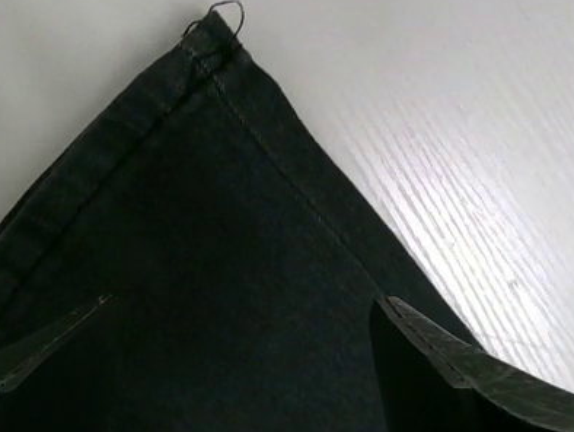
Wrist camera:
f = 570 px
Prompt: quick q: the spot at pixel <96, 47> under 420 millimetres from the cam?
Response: Yes.

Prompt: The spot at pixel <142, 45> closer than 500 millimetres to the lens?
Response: Yes.

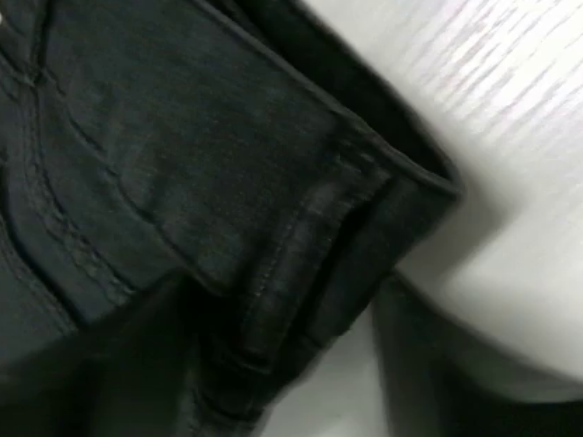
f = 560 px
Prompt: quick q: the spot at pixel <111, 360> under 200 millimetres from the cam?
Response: Yes.

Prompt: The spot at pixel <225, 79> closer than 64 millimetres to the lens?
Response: No.

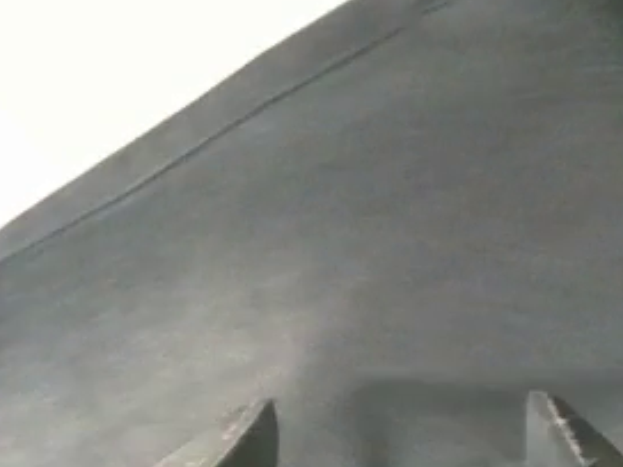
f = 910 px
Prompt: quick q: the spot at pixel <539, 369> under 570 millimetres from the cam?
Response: Yes.

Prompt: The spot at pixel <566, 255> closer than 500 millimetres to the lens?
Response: Yes.

